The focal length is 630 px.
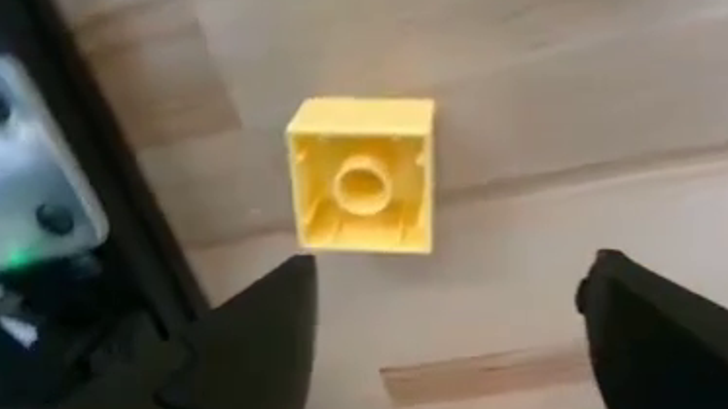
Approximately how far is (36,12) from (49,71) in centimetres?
1.4

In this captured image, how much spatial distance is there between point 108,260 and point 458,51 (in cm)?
10.2

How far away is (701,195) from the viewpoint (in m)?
0.155

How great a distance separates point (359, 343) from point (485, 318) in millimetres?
40

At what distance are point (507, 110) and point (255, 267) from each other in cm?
8.7

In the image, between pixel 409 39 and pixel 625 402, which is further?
pixel 409 39

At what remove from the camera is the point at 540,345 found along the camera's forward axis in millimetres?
187

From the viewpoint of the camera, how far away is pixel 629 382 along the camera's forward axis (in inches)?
3.45

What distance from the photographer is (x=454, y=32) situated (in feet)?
0.476

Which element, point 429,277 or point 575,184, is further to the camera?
point 429,277

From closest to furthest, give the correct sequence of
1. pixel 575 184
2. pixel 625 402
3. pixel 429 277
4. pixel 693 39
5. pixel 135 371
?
pixel 135 371
pixel 625 402
pixel 693 39
pixel 575 184
pixel 429 277

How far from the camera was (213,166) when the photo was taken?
0.174m

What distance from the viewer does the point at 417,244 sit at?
149mm

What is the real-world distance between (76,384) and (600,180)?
0.435 ft

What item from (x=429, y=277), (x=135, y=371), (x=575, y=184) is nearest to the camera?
(x=135, y=371)

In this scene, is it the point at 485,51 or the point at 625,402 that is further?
the point at 485,51

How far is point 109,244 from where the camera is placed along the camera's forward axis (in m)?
0.163

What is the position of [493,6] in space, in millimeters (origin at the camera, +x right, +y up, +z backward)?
(30, 45, -140)

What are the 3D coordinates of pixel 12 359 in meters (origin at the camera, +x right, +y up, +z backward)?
(-0.079, -0.035, -0.147)

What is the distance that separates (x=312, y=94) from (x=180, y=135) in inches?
1.55

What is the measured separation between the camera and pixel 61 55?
0.510 ft

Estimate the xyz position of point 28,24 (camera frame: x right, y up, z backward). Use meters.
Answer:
(-0.078, 0.042, -0.147)

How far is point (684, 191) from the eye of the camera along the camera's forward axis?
0.156 metres
